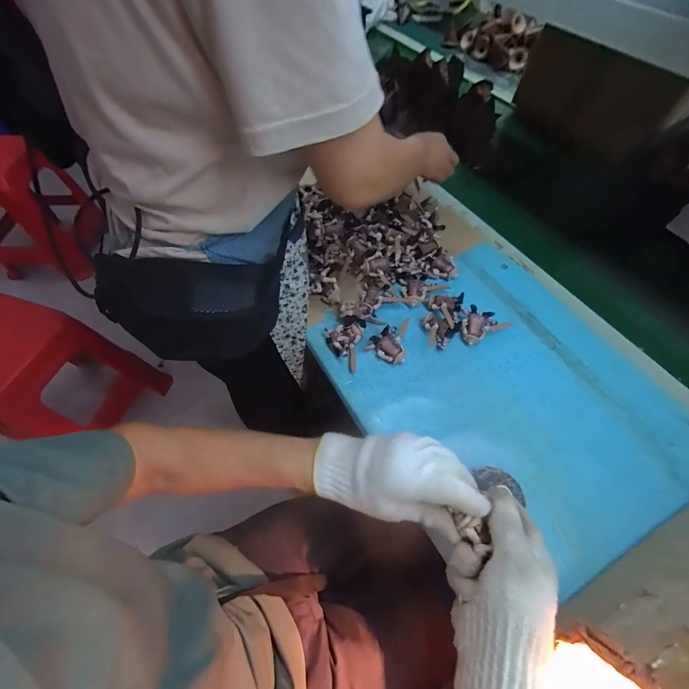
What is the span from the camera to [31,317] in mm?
908

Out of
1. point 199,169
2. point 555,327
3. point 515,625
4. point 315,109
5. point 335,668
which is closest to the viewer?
point 515,625

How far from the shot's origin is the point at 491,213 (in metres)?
0.874

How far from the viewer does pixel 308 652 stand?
46.7 cm

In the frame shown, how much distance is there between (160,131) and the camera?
0.333 metres

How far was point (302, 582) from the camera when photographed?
0.508 meters

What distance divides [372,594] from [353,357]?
394mm

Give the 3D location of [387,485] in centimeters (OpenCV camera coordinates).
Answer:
(3.9, 12.7, 31.2)

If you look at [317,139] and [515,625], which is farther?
[317,139]

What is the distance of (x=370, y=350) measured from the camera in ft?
1.824

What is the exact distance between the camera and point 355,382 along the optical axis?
535 millimetres

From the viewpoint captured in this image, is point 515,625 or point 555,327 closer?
point 515,625

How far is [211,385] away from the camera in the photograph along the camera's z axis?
1.382m

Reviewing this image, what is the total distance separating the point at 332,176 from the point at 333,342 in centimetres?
25.0

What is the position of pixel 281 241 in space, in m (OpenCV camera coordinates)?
(-0.088, -0.144, 0.482)

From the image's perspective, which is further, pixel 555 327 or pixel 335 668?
pixel 555 327

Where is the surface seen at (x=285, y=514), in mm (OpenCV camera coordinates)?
(-100, 287, 586)

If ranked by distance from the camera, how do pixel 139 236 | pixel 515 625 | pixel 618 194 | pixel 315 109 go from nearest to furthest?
pixel 515 625
pixel 315 109
pixel 139 236
pixel 618 194

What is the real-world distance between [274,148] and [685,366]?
1.043 m

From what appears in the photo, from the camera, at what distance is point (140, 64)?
0.315m

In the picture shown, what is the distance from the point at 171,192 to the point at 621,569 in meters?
0.631

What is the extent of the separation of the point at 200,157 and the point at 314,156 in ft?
0.389

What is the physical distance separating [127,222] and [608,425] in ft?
2.270
